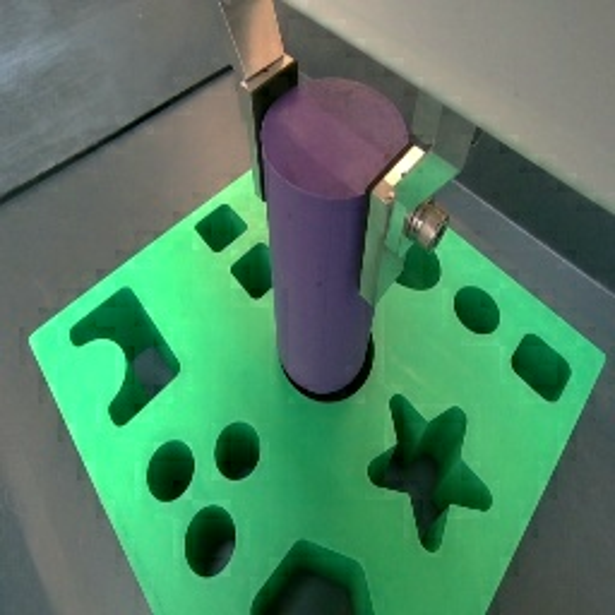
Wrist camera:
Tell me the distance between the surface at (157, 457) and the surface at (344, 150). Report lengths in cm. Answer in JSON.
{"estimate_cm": 13.8}
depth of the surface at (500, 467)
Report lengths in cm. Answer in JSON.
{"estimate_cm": 17.5}
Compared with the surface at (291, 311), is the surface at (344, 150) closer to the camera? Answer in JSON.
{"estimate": true}
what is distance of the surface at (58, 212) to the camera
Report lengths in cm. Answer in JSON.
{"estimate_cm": 32.2}
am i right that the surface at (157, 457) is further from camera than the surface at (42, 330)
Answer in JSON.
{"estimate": false}
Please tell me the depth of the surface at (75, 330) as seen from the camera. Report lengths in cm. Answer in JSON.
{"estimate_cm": 21.2}
